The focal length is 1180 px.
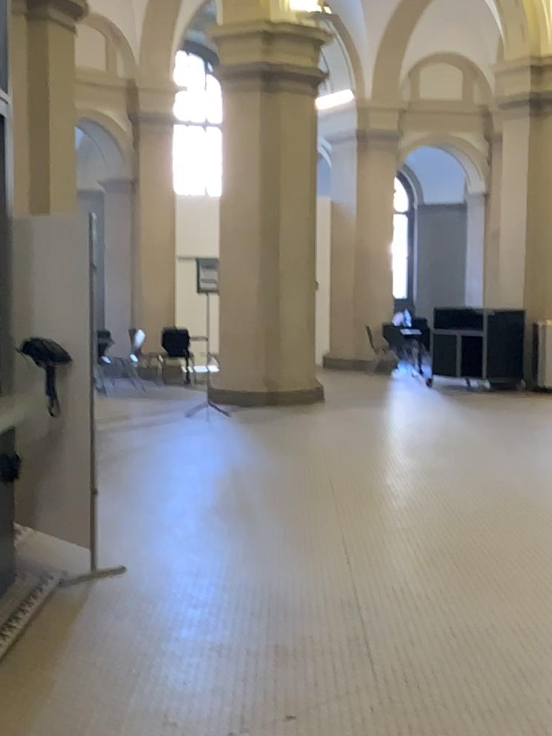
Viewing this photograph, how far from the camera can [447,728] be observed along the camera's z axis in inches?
161

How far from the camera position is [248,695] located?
4.36 meters

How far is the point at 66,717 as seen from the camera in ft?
13.5

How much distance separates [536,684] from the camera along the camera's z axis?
4493 millimetres

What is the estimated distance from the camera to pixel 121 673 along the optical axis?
14.9 ft
